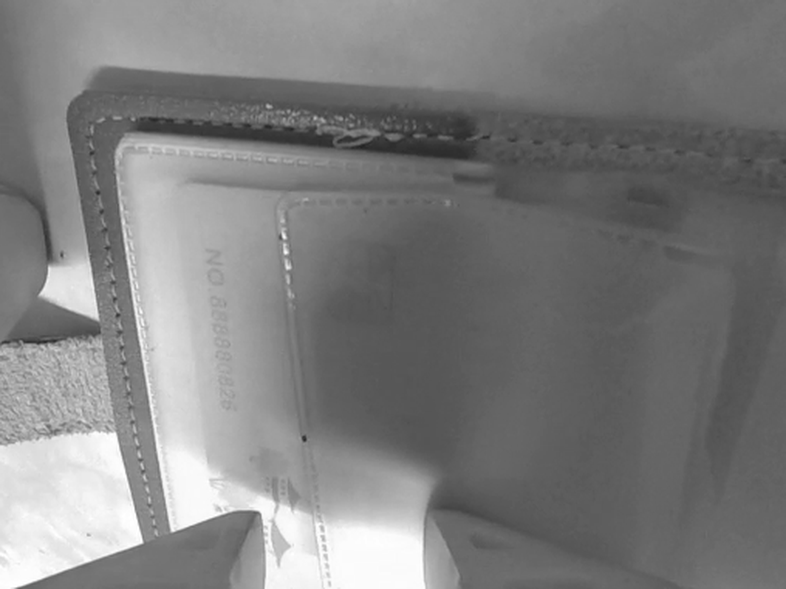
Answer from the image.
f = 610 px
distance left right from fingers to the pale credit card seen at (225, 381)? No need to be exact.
Should be 2cm left.
